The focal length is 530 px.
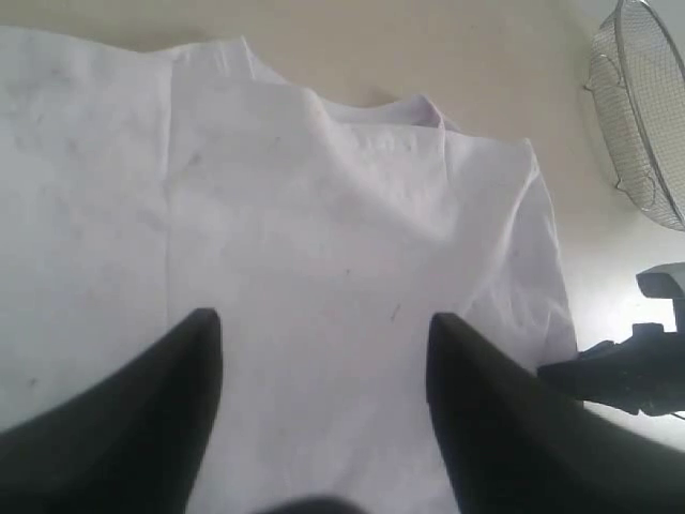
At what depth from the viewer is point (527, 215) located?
0.462 meters

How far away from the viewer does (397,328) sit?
37.5 cm

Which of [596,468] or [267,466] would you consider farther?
[267,466]

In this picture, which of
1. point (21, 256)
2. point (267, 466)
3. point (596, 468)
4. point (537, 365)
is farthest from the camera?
point (537, 365)

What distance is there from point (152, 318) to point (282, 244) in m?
0.082

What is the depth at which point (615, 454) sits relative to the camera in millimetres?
70

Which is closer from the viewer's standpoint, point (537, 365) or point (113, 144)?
point (113, 144)

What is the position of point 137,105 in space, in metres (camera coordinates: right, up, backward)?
(-0.098, 0.061, -0.256)

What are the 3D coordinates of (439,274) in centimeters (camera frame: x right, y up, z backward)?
(7.6, -3.2, -40.5)

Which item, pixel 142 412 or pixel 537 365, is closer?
pixel 142 412

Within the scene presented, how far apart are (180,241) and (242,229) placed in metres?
0.036

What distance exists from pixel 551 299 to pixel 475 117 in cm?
18.0

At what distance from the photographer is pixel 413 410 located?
365 mm

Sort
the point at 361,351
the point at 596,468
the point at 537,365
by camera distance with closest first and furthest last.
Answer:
the point at 596,468 < the point at 361,351 < the point at 537,365

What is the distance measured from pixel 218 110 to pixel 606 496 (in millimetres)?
268

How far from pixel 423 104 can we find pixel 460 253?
12.8 centimetres

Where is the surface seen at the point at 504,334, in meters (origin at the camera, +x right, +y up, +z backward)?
(0.133, -0.082, -0.429)

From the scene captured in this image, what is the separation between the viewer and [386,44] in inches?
17.50

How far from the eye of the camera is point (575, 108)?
62.5cm

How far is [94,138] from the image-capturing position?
0.801ft

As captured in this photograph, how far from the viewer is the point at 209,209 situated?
28.5 centimetres

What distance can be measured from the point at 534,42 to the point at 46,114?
533 millimetres

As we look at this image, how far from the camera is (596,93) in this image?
657mm
